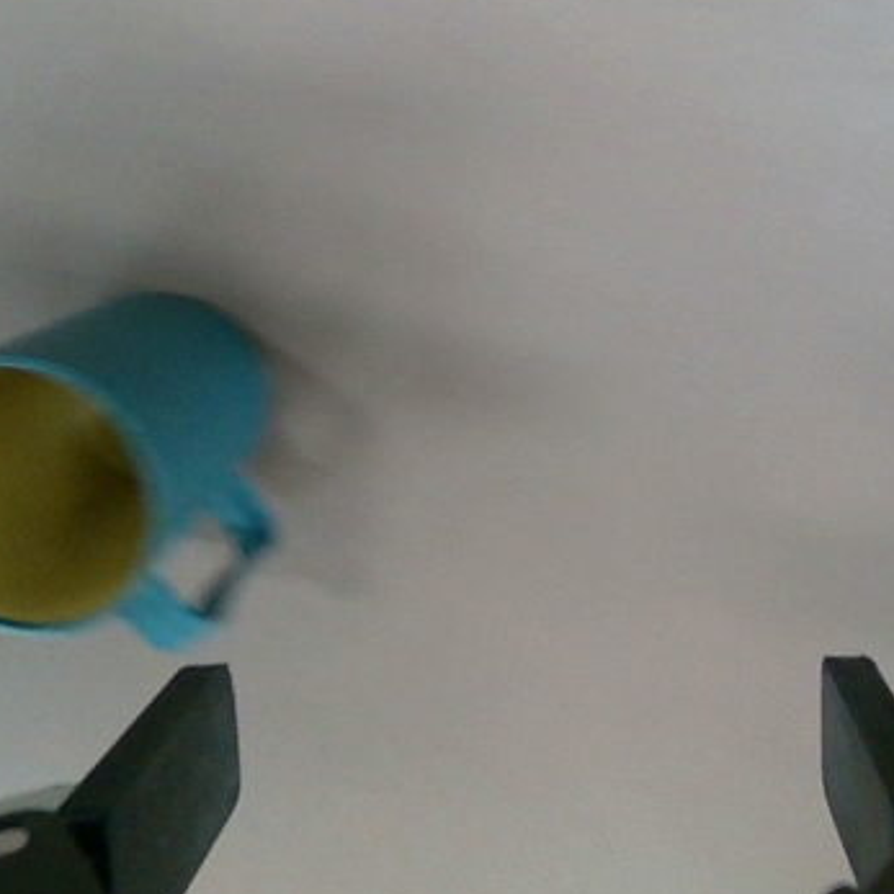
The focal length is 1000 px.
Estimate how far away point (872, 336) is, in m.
0.349
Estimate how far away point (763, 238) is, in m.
0.343
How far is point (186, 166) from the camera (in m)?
0.336
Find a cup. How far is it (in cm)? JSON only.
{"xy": [50, 459], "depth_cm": 32.4}
